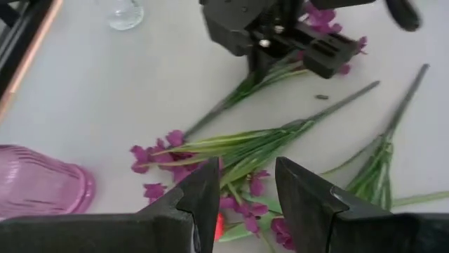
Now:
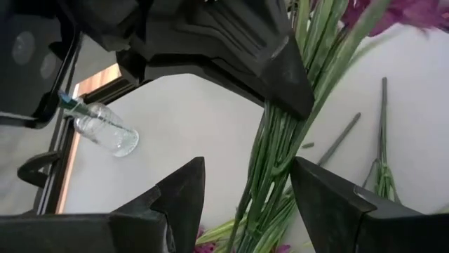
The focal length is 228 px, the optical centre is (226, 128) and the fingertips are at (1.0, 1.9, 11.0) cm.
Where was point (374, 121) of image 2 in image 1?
[396, 99]
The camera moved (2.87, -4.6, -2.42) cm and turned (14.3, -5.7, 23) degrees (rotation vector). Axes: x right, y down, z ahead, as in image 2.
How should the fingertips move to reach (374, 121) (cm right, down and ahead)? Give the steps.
Same point in image 1: (396, 99)
Lens distortion: small
With the camera's turn undone = (396, 99) rotated by (-14.3, 5.7, -23) degrees = (411, 83)
Parallax in y = 83 - 121 = -38 px
Pixels from centre = 83 - 128 = -45 px
Depth = (focal length * move down - pixels from centre * move ahead) / parallax = (228 * (-4.6) - (-45) * (-2.42)) / (-38) = (-1048.8 - 108.9) / (-38) = -1157.7 / (-38) = 30.5 cm
Right of the camera: about 20.0 cm
Down from the camera: about -1.0 cm
From the fingertips = (right, down, depth) - fingertips = (20.0, -1.0, 30.5) - (1.0, 1.9, 11.0) = (19.0, -2.9, 19.5) cm
Between the fingers? no
